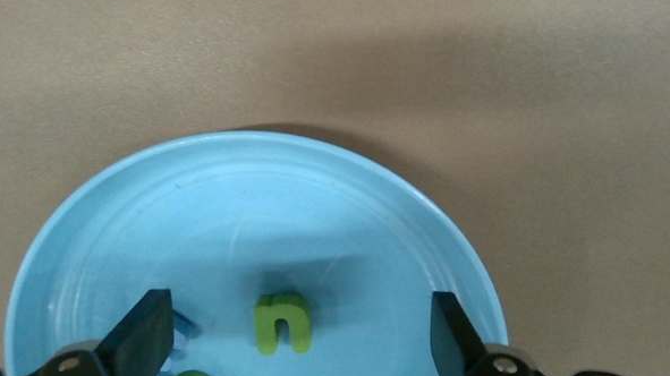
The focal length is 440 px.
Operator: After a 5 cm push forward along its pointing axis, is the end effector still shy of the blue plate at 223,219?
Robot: No.
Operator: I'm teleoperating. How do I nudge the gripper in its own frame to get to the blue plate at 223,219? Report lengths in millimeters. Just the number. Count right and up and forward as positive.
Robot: -34, 31, 23
